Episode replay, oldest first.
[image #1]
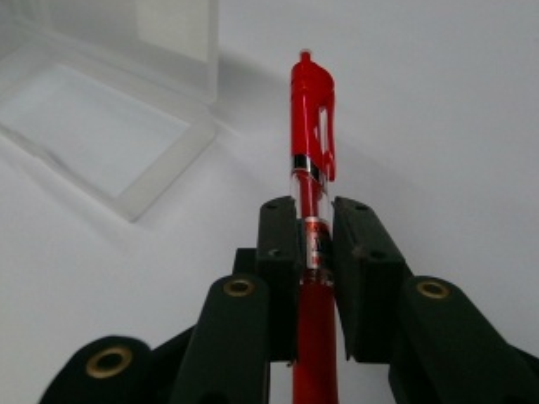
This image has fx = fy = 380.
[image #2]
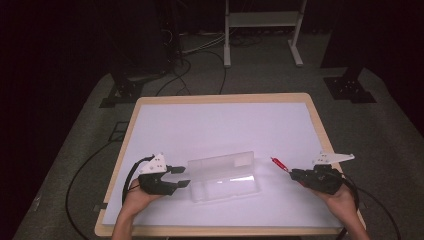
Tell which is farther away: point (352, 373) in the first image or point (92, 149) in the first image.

My answer is point (92, 149) in the first image.

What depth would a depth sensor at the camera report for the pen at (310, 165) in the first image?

It's roughly 96 mm from the lens.

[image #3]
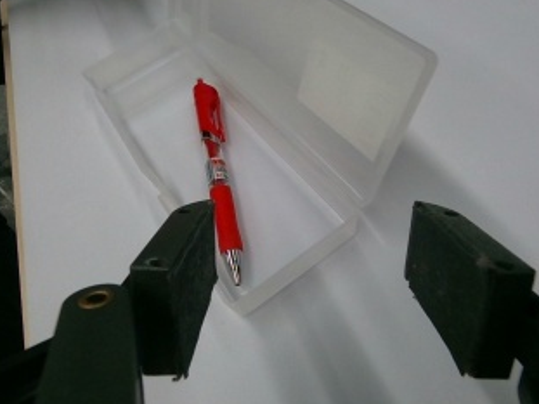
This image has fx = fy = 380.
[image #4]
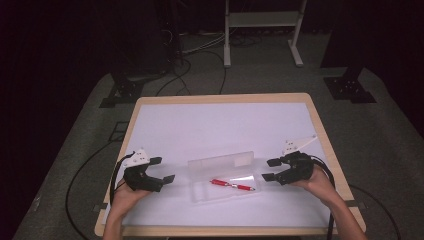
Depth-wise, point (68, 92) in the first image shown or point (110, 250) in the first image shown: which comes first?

Point (110, 250) in the first image shown is closer.

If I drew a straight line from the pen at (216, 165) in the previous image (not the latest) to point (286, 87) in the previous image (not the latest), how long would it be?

I get 57 mm.

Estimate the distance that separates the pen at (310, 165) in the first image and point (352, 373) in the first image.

They're about 84 mm apart.

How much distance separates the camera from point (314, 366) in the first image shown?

It's about 78 mm away.

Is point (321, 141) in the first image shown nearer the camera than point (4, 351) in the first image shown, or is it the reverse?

Closer: point (321, 141) in the first image shown

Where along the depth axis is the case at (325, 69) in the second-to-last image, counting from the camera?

Somewhere near 164 mm.

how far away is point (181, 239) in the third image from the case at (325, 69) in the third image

115 mm or so.

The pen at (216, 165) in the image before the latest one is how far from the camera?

About 208 mm from the camera.

